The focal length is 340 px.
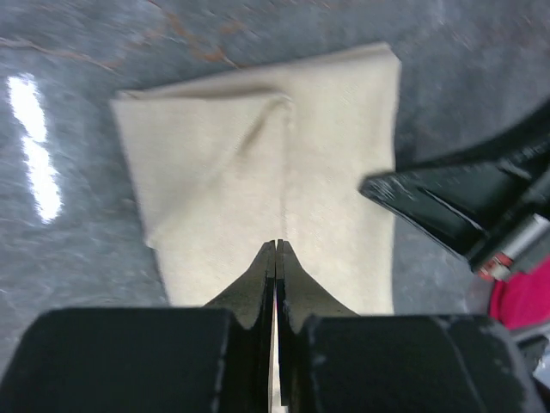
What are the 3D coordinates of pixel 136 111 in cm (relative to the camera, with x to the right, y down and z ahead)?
(-7.1, -4.8, 16.6)

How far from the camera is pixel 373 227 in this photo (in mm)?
252

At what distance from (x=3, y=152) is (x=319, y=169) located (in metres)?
0.165

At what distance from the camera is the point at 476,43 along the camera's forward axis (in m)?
0.237

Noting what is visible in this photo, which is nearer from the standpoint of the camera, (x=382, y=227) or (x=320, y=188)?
(x=320, y=188)

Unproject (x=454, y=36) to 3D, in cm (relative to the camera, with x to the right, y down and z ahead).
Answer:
(11.9, -11.7, 22.8)

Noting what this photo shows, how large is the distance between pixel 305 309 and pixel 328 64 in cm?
16.2

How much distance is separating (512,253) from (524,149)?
2.27 inches

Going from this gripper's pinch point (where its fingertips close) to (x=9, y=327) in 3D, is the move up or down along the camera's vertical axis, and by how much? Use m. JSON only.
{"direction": "down", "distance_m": 0.046}

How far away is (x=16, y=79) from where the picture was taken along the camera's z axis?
145 millimetres

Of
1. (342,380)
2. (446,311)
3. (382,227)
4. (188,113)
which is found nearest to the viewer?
(342,380)

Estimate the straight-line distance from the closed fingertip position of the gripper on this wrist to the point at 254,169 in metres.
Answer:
0.065

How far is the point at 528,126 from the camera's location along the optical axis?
0.624 ft

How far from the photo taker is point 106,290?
0.196 metres

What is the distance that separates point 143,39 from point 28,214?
103mm

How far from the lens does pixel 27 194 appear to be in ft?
0.532

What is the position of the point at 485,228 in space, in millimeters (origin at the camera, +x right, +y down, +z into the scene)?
(125, 12, 202)

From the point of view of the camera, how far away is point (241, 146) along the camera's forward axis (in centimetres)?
18.8

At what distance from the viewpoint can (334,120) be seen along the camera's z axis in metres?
0.209

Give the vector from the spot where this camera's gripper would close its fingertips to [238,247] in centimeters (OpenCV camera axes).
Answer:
(-2.4, 0.6, 6.2)

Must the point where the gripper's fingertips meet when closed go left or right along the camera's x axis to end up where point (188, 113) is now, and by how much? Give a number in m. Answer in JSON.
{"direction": "left", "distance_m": 0.045}

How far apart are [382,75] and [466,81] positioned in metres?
0.083

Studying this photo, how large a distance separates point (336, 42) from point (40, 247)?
0.648ft

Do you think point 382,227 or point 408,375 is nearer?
point 408,375

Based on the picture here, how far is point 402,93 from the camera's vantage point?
0.748ft

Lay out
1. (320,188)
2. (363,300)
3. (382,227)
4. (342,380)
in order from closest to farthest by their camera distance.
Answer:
(342,380), (320,188), (382,227), (363,300)
